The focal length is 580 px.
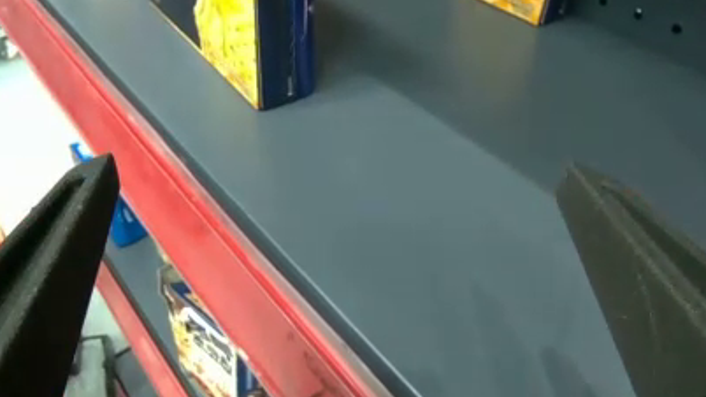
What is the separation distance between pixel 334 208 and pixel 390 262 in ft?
0.129

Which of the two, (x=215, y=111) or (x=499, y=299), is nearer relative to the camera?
(x=499, y=299)

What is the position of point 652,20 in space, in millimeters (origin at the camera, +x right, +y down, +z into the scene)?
(200, -120, 399)

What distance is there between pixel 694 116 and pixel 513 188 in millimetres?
131

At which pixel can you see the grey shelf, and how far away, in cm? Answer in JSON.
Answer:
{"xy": [446, 229], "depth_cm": 26.1}

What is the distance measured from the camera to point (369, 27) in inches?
15.21

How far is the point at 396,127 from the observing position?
311 millimetres

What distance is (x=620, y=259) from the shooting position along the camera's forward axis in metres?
0.104

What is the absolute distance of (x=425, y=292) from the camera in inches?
9.35

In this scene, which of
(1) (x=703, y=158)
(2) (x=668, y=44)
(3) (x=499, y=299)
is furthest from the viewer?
(2) (x=668, y=44)

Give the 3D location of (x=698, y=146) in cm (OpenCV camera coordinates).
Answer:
(18.0, -2.7, 31.5)

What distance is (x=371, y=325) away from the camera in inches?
8.83

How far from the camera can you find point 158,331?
25.03 inches

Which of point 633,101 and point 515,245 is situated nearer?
point 515,245

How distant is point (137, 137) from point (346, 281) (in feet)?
0.501

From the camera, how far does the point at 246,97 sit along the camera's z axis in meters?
0.320

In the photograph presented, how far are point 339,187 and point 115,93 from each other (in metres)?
0.162

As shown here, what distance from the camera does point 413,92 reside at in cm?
33.5
